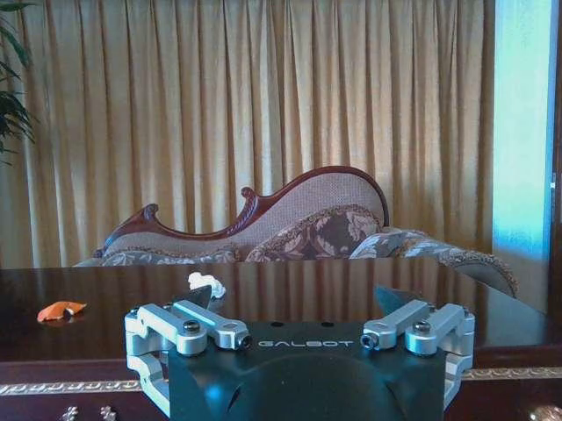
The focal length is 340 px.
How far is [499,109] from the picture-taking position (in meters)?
2.053

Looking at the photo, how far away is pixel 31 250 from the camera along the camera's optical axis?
251.1 centimetres

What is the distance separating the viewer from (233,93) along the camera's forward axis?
246.5 cm

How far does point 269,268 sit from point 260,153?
1.831 metres

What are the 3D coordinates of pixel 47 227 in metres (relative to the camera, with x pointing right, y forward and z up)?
(-1.689, 2.504, -0.111)

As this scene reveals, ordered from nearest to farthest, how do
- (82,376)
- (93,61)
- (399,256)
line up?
(82,376) < (399,256) < (93,61)

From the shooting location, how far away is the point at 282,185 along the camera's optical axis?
2534mm

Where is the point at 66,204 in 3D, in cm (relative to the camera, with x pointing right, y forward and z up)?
(-154.1, 248.6, 5.6)

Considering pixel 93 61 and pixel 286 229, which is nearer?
pixel 286 229

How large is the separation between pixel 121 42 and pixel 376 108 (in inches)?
74.26

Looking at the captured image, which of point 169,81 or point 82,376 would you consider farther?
point 169,81

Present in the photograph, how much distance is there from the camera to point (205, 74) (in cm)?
245.6

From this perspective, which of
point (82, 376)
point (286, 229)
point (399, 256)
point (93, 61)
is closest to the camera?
point (82, 376)

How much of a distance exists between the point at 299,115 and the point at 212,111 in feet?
2.068

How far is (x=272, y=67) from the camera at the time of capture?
96.49 inches

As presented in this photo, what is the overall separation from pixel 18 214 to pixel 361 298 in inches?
110.70

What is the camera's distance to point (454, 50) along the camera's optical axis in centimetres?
248.5

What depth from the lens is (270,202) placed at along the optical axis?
2.024m

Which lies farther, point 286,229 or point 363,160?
point 363,160

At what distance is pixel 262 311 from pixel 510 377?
32.2cm

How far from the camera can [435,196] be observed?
8.272ft

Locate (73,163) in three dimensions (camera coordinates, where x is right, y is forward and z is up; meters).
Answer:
(-1.488, 2.484, 0.357)

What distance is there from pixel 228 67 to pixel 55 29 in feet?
4.070
